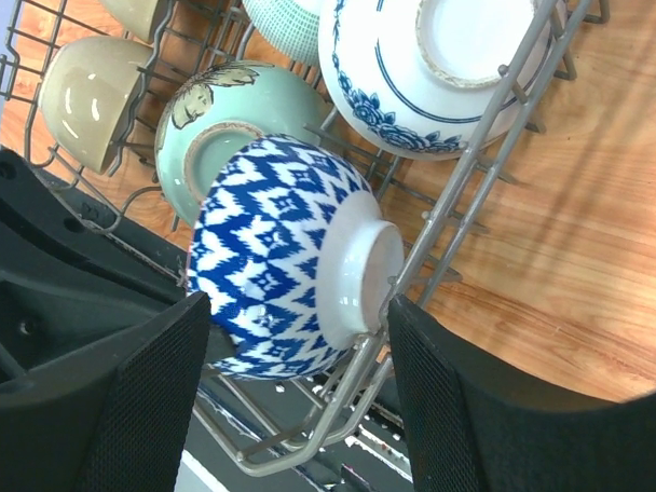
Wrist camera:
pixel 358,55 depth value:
19.9 centimeters
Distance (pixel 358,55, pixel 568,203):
13.0 centimeters
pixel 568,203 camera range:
23.7 centimeters
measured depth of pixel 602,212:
22.9 centimeters
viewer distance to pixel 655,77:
21.8 centimeters
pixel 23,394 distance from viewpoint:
6.7 centimeters
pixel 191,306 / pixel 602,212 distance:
20.3 centimeters
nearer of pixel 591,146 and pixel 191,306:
pixel 191,306
